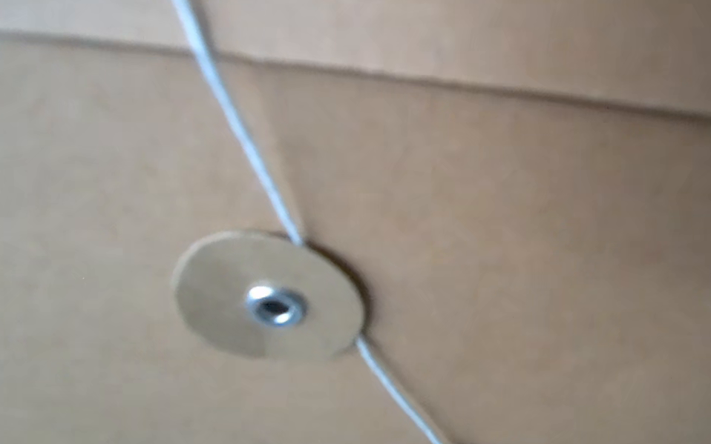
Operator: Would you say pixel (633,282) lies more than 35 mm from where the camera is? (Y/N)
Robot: Y
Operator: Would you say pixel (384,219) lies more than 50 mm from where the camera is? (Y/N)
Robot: Y
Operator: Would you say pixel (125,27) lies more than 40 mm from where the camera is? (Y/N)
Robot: Y
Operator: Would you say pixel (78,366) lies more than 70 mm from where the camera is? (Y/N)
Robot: Y
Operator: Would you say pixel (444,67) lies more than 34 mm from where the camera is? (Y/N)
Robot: Y
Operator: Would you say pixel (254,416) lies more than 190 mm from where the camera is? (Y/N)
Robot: N
